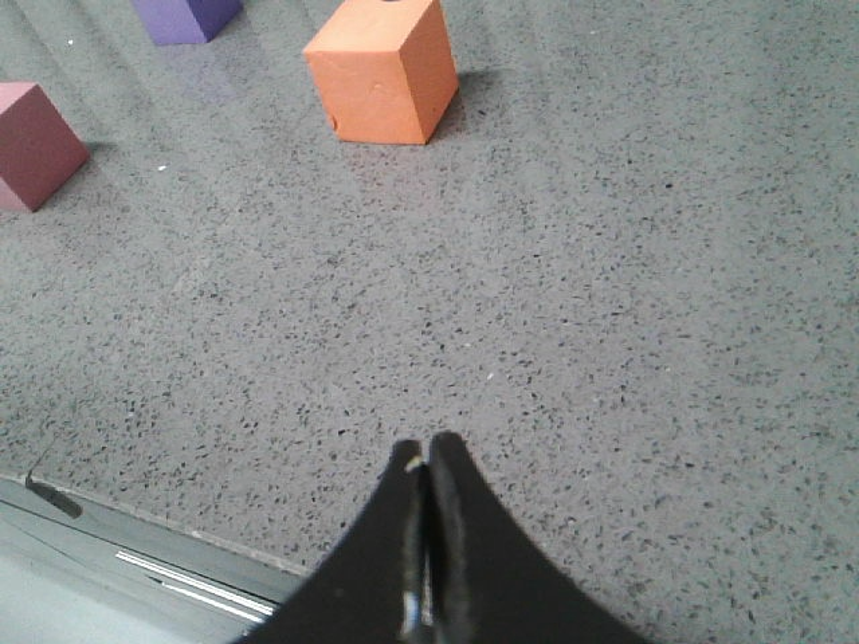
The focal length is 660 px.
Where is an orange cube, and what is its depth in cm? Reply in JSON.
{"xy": [383, 70], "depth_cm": 34.6}
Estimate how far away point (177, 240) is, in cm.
37.4
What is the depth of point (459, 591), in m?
0.07
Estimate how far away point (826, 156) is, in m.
0.28
